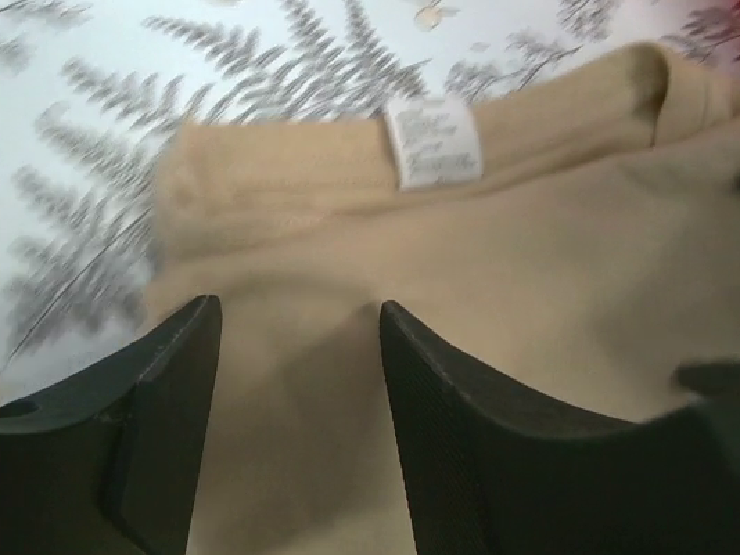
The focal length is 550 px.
the small white label at <433, 133> physical width - 30 mm
the tan cloth at <591, 267> depth from viewpoint - 173 mm
distance camera to the small white label at <433, 133> - 178 mm
